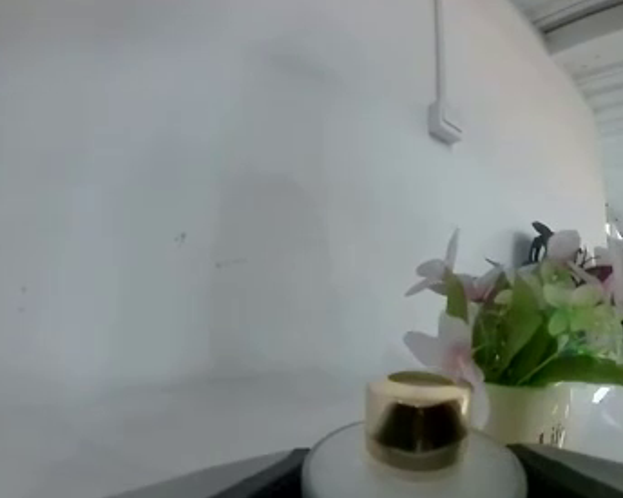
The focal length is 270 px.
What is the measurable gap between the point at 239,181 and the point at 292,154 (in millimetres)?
100

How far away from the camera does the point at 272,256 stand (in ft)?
1.467

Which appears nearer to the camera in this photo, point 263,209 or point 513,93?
point 263,209

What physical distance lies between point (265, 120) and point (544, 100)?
1325mm

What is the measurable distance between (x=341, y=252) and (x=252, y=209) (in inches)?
6.37

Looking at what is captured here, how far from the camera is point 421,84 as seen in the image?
0.625 metres

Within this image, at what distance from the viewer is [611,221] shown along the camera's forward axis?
2.992 m

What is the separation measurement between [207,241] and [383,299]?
1.038ft

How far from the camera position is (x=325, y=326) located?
45.7 centimetres

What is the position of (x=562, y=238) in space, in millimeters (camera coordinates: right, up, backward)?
(147, 16, -121)

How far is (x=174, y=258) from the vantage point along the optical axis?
0.398 meters

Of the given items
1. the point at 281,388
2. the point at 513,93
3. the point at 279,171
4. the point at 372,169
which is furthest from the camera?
the point at 513,93

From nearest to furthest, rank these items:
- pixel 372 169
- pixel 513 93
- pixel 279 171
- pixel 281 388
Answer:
pixel 281 388 < pixel 279 171 < pixel 372 169 < pixel 513 93

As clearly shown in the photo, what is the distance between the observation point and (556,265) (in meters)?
0.121

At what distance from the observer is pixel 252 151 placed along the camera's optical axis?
46.0 centimetres

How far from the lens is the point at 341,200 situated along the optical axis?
50.5 cm

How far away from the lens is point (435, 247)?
1.891 ft

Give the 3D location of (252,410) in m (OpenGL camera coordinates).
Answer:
(-0.105, -0.239, -0.390)

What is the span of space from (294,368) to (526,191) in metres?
0.946

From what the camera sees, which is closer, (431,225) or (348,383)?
(348,383)

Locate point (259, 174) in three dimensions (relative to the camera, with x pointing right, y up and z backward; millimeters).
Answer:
(-82, 116, -459)

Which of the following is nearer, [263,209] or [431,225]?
[263,209]

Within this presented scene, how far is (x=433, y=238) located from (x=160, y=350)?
55.1 cm
